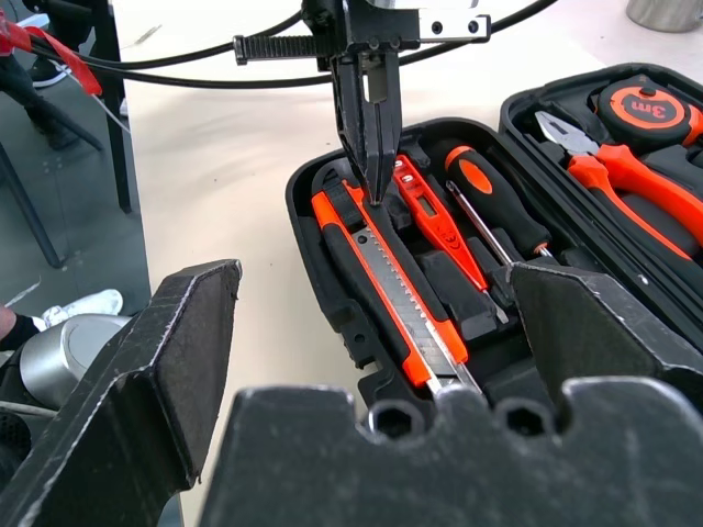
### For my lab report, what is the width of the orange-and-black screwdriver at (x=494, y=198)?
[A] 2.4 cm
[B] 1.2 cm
A

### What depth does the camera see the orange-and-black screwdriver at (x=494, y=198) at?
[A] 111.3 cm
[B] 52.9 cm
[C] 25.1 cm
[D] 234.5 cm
C

